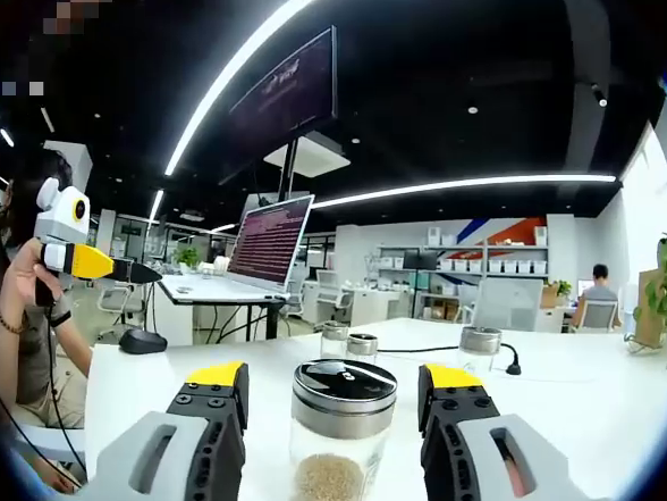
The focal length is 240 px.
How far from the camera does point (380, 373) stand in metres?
0.117

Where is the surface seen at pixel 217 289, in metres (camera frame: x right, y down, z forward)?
(-0.263, 0.086, 0.491)

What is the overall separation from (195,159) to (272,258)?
155.30 inches

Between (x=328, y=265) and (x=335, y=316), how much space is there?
2.155 meters

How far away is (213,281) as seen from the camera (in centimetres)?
62.1

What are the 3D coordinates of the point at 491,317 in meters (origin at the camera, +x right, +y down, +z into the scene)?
(1.013, 0.421, 1.244)

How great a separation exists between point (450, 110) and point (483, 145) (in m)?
0.899

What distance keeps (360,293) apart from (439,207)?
9.811 ft

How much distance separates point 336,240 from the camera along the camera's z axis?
5.990 metres

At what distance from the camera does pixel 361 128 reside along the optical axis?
278.8cm

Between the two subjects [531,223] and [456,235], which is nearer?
[531,223]

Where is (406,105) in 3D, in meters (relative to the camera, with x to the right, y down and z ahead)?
(0.804, -1.619, 2.214)

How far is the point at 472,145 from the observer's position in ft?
8.830

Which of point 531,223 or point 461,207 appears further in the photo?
point 461,207

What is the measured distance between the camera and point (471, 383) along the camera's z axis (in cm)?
7.4

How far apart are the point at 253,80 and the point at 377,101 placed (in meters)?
1.346

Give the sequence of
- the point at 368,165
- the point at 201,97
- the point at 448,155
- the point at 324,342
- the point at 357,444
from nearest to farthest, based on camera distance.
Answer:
the point at 357,444, the point at 324,342, the point at 201,97, the point at 448,155, the point at 368,165

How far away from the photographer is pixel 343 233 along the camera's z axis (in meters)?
5.987

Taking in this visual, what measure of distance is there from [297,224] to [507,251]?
5.024 meters

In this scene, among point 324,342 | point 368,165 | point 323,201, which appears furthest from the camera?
point 323,201

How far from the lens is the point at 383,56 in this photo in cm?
158.8

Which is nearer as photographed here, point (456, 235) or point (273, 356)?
point (273, 356)

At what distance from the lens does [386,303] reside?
3489 mm
